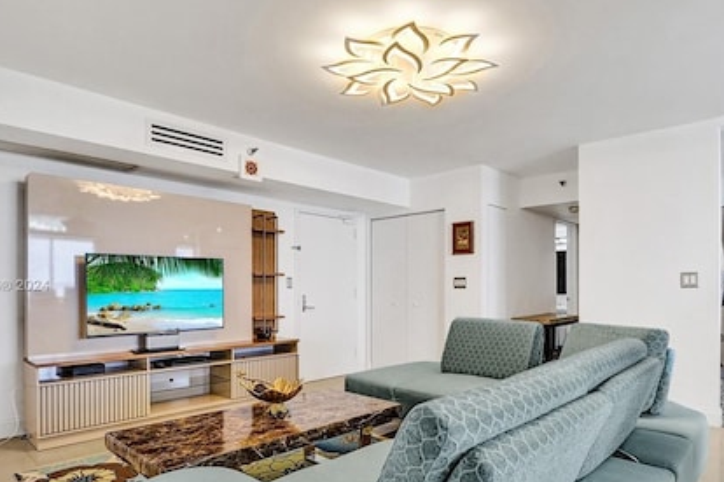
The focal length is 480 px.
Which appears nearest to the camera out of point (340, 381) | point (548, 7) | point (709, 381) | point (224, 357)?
point (548, 7)

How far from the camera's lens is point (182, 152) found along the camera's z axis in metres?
4.06

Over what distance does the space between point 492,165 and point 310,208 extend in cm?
223

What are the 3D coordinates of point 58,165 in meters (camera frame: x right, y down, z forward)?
(-2.44, -0.59, 4.12)

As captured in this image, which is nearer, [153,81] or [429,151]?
[153,81]

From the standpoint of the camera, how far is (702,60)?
2947 millimetres

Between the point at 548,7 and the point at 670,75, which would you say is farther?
the point at 670,75

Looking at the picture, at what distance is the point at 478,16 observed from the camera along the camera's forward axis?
2.56 meters

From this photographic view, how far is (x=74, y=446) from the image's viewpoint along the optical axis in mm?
3425

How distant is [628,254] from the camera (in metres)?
4.25

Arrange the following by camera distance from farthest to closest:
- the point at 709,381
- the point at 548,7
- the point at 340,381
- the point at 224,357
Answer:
the point at 340,381 > the point at 224,357 > the point at 709,381 > the point at 548,7

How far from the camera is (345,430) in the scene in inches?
95.6

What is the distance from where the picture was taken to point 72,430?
3.48 m

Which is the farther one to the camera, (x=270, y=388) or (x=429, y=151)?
(x=429, y=151)

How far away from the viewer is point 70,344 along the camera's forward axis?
3.83 meters

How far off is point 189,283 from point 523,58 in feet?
10.9

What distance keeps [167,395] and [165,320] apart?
76cm

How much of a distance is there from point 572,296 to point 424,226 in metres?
3.17

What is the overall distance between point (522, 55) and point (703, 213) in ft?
7.45

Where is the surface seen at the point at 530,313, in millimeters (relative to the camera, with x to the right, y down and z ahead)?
(2224, 966, 6157)

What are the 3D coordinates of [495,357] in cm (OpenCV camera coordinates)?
(101, 88, 352)

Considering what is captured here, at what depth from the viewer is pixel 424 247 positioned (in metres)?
6.07

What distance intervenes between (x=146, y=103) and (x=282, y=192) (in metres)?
1.78
